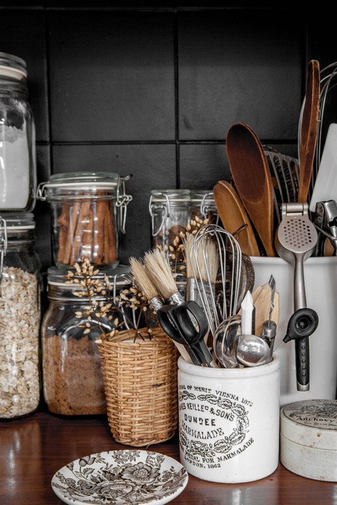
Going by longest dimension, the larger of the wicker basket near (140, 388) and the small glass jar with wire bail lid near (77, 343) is the small glass jar with wire bail lid.
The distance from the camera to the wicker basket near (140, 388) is 70.7 cm.
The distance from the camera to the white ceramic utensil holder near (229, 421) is 63.7 cm.
